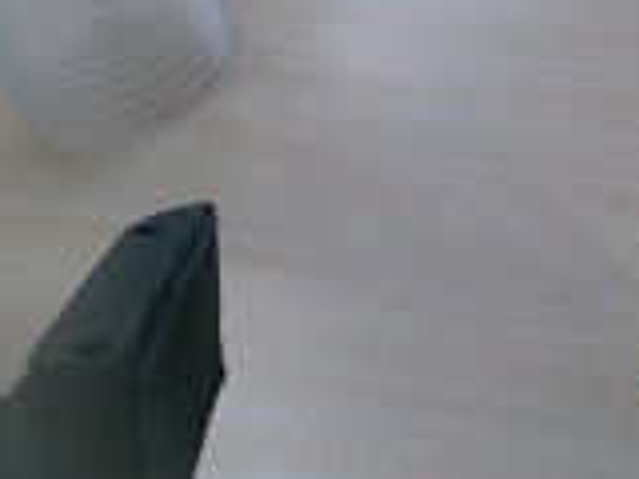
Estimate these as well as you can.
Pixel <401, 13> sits 25.4 cm from the camera.
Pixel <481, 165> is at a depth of 20.2 cm.
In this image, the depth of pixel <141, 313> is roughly 7.8 cm.
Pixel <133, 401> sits 7.2 cm from the camera.
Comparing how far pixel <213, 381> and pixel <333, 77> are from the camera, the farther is pixel <333, 77>.
